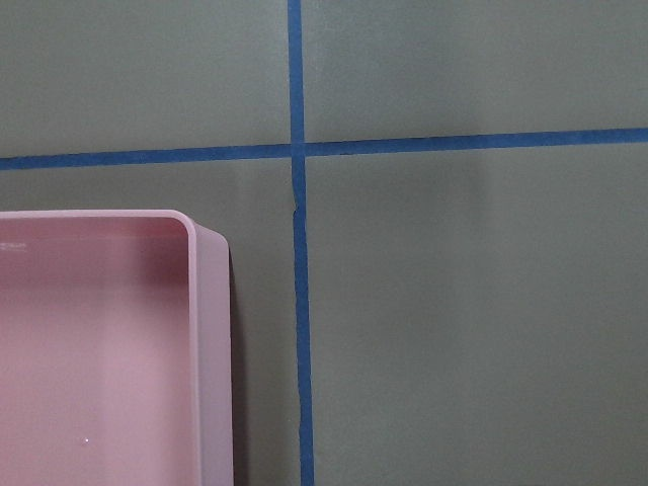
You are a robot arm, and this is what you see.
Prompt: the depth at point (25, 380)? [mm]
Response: Depth: 357 millimetres.

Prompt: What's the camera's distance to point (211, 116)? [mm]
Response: It's roughly 357 millimetres from the lens.

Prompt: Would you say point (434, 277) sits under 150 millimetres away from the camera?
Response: no

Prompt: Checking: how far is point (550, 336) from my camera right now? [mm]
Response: 344 millimetres.

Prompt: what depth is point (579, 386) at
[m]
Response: Its depth is about 0.342 metres.

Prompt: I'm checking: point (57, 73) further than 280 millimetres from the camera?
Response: yes

